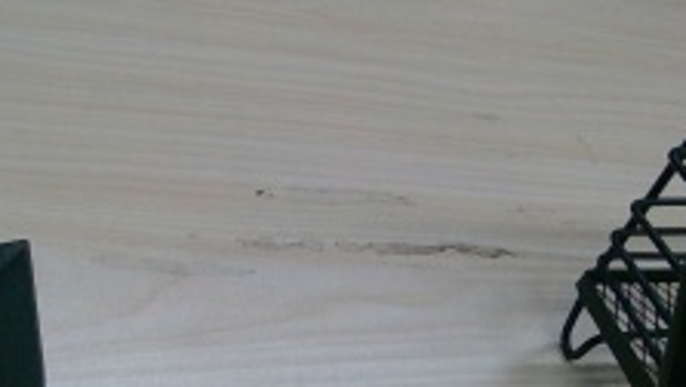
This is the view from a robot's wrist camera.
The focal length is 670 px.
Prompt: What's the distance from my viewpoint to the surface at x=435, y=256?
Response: Roughly 9 inches.

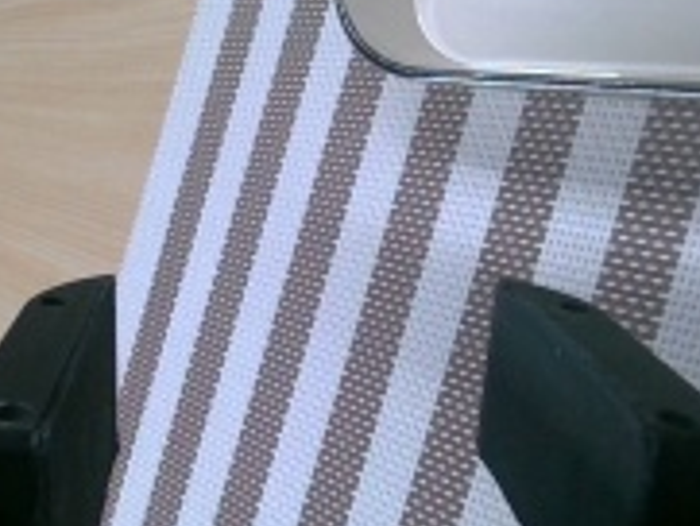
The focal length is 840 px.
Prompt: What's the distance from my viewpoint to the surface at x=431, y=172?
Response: Roughly 7 inches.

